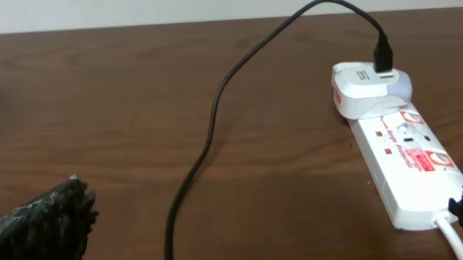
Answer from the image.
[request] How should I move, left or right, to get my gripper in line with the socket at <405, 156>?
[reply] right
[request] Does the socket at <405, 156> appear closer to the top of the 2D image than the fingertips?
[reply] yes
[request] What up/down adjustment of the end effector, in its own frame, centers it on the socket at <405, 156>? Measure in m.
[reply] down by 0.115
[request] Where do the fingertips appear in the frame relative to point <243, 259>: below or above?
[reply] above
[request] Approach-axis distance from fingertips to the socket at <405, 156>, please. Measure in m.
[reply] 0.177
